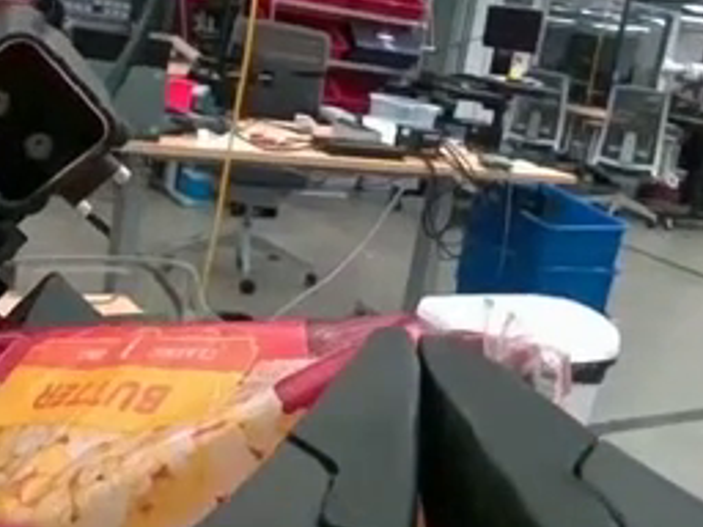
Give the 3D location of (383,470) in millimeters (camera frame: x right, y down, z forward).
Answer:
(2, 16, 70)

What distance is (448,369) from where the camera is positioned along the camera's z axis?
92 mm

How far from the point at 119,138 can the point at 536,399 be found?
22.8 cm

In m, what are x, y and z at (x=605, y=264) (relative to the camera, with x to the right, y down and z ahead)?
(1.020, 0.002, 3.609)

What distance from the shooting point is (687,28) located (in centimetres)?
613.4

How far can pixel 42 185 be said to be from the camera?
0.921 ft

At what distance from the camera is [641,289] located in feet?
16.480

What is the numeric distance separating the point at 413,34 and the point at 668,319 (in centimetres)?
231.5

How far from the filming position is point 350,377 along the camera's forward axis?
0.295ft

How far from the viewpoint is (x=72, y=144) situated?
278 mm

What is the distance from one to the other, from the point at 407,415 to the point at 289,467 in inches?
0.58

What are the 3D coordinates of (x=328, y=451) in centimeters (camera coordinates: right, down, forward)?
(-0.2, 1.5, 7.3)

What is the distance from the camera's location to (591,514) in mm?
63

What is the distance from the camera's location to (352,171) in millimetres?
2760

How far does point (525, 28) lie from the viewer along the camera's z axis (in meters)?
5.860

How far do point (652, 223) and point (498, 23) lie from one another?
187.0 centimetres

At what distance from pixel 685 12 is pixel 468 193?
132.78 inches
